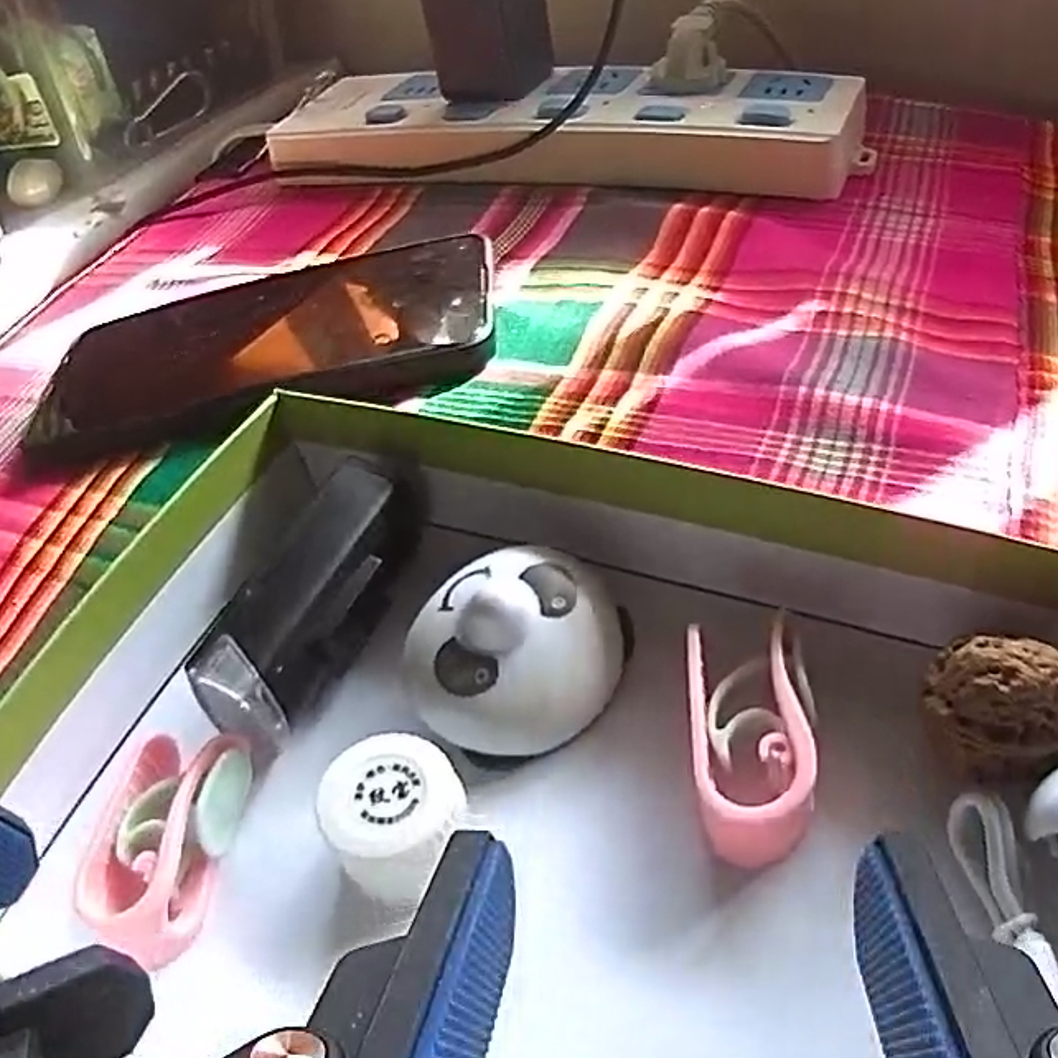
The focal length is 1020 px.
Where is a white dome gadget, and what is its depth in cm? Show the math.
Pixel: (514, 650)
Opposite edges: (419, 716), (609, 594)
Size in the image = √((609 - 419)² + (716 - 594)²) = 226 px
Actual size ≈ 4.4 cm
Distance = focal length · actual size / size in the image = 1020 · 4.4 / 226 = 19.9 cm
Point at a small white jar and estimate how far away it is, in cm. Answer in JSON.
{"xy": [391, 814], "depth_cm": 16.9}
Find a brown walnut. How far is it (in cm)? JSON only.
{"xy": [1006, 707], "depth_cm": 16.6}
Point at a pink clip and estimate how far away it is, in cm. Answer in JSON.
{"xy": [750, 740], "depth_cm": 18.2}
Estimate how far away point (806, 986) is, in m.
0.162
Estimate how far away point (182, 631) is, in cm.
21.5
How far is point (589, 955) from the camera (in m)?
0.169
